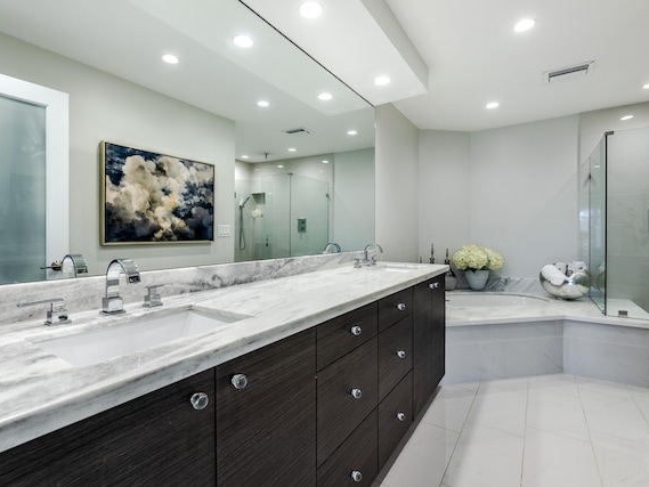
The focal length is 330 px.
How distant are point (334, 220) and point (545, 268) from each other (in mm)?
2359

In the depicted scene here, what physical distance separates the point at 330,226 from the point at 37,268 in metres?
1.72

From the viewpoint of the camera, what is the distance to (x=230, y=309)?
3.65 feet

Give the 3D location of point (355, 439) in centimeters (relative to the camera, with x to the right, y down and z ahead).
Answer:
(12, 73, 124)

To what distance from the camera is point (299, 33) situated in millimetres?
1794

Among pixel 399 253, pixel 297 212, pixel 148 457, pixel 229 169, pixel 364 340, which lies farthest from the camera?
pixel 399 253

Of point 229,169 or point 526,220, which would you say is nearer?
point 229,169

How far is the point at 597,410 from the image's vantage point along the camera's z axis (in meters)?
2.11

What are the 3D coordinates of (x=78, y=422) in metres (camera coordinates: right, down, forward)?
(-0.38, 0.27, 0.52)

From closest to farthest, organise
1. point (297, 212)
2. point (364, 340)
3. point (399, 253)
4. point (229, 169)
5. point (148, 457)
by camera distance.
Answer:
point (148, 457)
point (364, 340)
point (229, 169)
point (297, 212)
point (399, 253)

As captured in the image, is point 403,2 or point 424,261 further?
point 424,261

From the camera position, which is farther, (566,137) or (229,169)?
(566,137)

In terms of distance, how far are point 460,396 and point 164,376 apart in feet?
7.60

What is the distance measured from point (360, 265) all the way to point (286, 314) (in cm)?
160

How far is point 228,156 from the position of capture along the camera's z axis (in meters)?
1.57

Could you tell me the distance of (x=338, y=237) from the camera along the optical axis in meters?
2.57

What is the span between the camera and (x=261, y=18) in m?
1.69

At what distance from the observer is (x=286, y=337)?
923 mm

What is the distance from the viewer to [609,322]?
2.50m

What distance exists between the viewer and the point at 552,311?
2.79m

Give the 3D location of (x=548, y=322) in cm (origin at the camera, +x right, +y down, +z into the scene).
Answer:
(185, 65, 269)

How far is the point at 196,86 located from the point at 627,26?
251cm

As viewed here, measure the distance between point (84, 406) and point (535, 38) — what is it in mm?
2781
